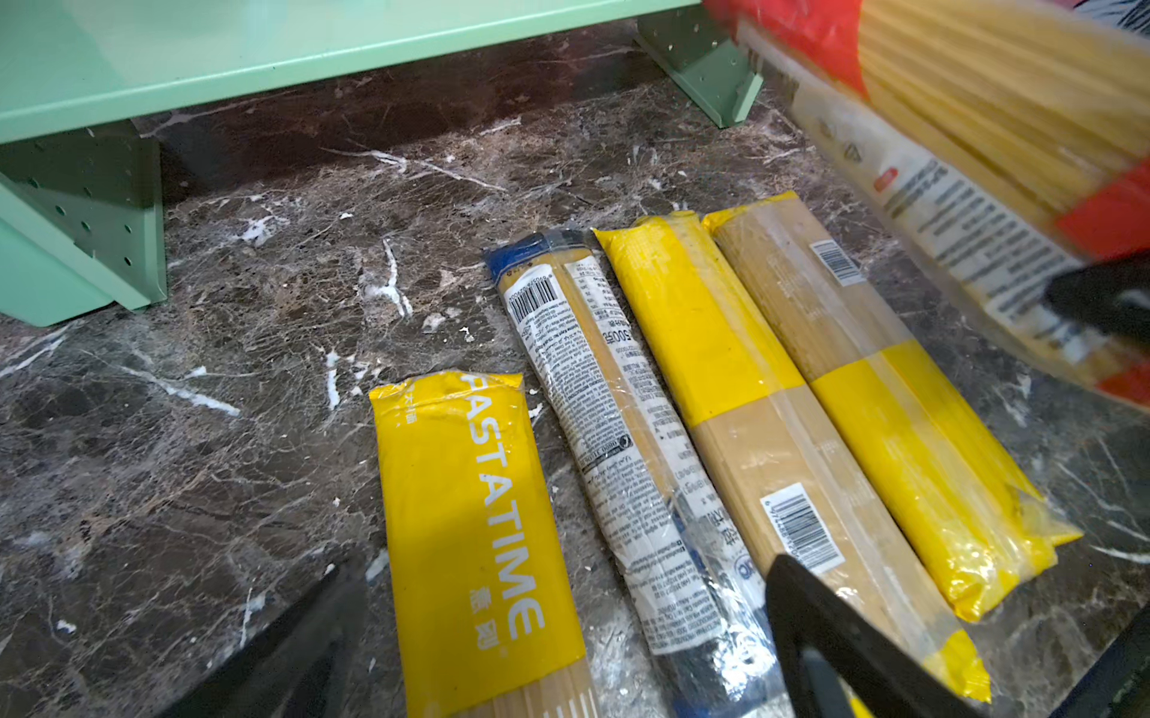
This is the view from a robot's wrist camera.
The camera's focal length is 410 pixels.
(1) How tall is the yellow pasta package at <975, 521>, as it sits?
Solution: 3.1 centimetres.
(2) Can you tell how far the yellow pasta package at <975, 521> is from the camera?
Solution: 21.4 centimetres.
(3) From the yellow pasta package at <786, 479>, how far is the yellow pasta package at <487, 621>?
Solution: 16.5 centimetres.
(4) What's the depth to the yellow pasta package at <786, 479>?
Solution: 21.8 centimetres.
